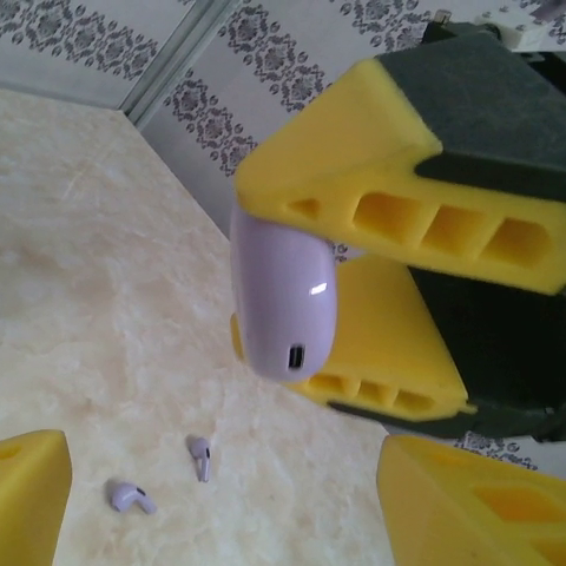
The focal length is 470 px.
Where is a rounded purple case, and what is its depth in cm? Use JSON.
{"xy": [283, 295], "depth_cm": 9.5}
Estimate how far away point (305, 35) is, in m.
0.632
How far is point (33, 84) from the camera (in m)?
0.576
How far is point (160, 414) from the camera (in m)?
0.360
